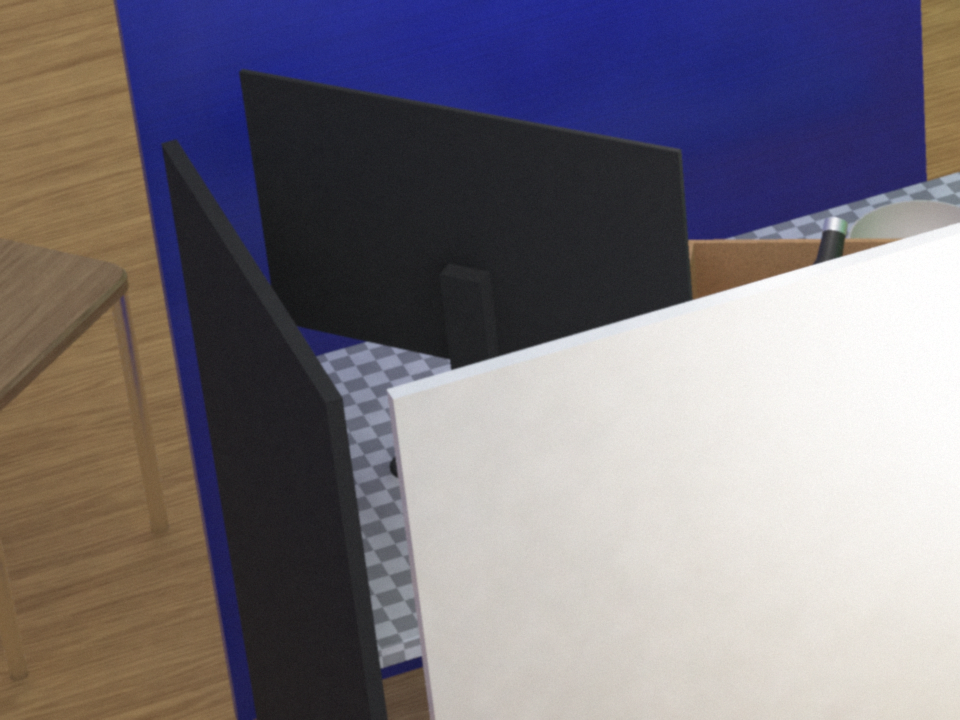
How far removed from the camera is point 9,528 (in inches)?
224.71

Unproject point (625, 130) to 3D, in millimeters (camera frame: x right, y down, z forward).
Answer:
(194, -307, 4989)

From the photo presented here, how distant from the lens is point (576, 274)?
4.37 m

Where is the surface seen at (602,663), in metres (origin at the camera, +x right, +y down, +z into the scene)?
(0.133, 0.329, 4.049)

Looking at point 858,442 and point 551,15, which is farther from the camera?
point 551,15

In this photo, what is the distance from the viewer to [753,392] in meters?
3.94

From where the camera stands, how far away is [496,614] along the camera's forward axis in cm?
396.2

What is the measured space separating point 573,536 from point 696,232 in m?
1.24

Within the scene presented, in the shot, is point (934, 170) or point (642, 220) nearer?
point (642, 220)

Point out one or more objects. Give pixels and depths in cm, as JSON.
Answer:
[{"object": "monitor", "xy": [457, 221], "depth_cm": 441.6}]

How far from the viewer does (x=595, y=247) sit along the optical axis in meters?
4.33

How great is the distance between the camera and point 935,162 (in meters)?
6.34

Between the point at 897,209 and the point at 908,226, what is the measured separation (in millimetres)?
27

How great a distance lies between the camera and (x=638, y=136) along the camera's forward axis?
5.00 metres

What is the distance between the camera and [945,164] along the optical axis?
20.759ft

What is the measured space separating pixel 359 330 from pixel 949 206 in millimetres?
831

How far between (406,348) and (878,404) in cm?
76.8

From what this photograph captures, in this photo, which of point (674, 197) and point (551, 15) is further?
point (551, 15)
